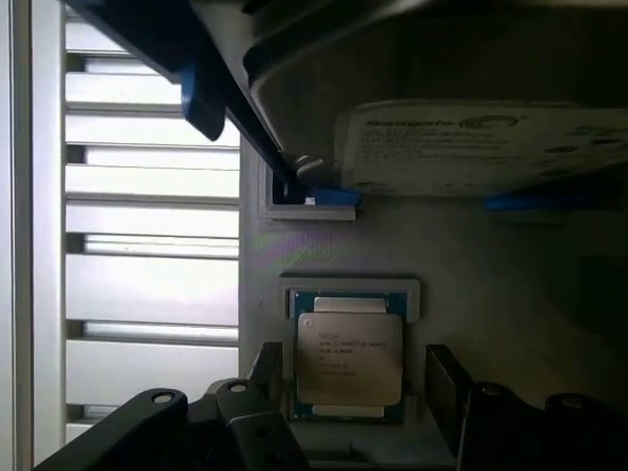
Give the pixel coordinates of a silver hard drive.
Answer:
[489,139]

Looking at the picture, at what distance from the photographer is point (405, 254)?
173 millimetres

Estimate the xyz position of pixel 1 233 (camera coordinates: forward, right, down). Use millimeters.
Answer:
(186, -140, -1)

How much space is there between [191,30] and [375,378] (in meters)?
0.147

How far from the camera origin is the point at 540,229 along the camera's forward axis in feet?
0.557

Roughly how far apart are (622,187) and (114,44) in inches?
8.02

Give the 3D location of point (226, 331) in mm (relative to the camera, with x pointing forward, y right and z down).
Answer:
(186, -39, 43)

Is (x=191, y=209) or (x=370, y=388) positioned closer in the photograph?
(x=370, y=388)

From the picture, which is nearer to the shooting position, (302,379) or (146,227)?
(302,379)

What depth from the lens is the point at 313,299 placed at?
0.546 feet

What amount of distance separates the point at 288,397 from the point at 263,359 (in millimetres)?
49

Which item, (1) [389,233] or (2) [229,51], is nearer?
(2) [229,51]

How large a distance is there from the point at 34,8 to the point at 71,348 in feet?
0.497

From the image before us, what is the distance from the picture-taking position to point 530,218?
17.0 cm

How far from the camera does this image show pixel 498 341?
0.173m

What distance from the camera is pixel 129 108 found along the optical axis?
0.184 metres

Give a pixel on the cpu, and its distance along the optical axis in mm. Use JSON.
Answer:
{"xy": [349, 361], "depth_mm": 163}

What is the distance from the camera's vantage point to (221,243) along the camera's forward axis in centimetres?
18.3

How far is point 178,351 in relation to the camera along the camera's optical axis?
0.187 m
